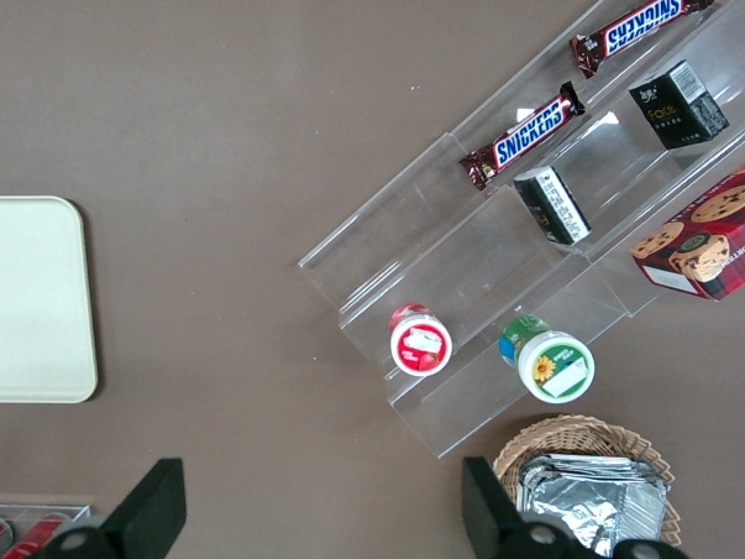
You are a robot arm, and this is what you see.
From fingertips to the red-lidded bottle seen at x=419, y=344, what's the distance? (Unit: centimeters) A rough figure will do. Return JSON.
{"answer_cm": 28}
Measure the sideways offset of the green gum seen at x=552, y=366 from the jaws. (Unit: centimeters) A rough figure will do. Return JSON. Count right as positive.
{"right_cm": 16}
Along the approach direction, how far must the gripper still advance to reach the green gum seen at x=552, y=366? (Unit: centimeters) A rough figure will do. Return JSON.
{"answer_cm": 21}
